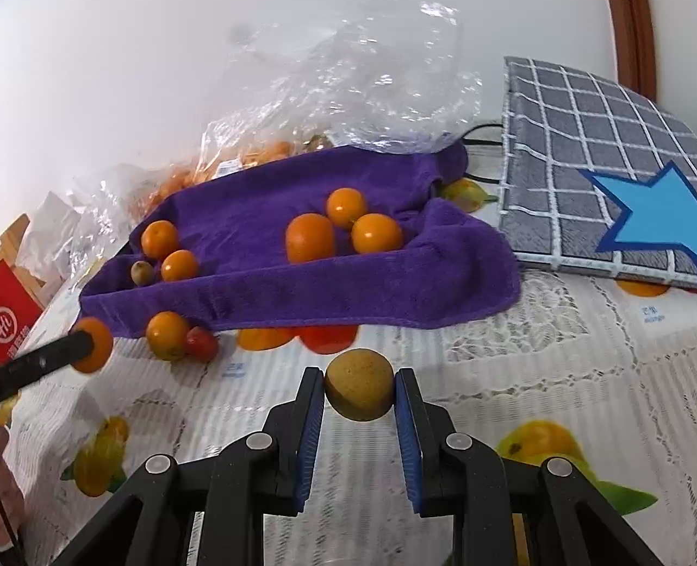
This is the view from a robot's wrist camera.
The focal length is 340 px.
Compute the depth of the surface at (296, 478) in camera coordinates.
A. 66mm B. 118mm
A. 66mm
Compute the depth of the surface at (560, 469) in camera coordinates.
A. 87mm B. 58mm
B. 58mm
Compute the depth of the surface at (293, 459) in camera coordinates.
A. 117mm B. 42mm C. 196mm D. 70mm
D. 70mm
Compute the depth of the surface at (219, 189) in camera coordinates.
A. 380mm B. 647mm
A. 380mm
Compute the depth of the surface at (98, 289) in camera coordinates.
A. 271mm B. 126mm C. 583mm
A. 271mm
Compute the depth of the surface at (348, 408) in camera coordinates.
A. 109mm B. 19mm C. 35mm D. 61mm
A. 109mm
